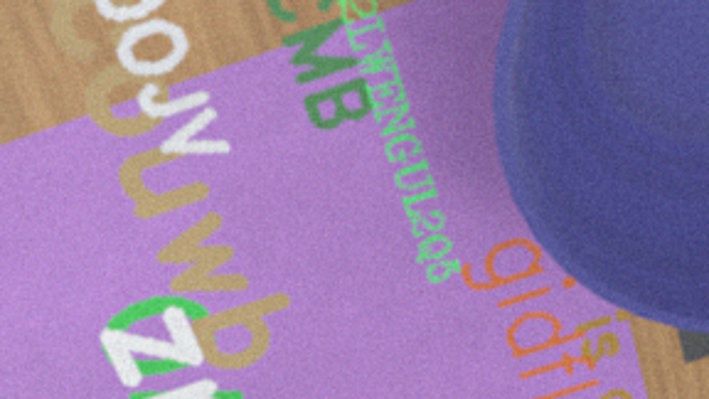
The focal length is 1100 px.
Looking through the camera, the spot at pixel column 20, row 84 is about 24 centimetres away.
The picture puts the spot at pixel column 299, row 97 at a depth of 25 centimetres.
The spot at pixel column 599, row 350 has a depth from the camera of 29 centimetres.
